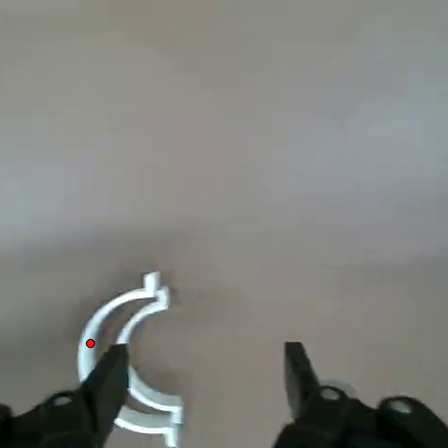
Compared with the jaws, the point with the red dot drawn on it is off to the left.
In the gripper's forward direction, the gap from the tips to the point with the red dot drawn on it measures 0.249 m.
